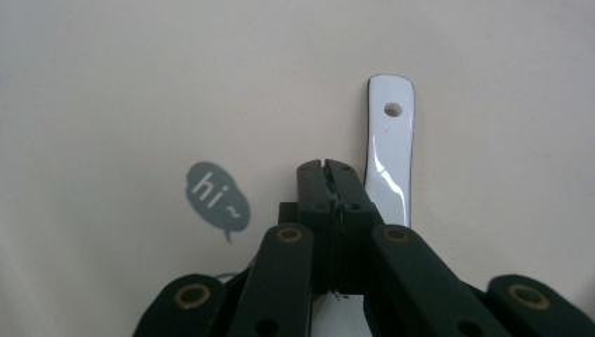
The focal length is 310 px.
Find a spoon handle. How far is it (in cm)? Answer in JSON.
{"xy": [392, 149], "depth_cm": 11.8}
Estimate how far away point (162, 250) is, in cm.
11.4
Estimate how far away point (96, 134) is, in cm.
13.0
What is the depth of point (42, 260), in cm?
11.7
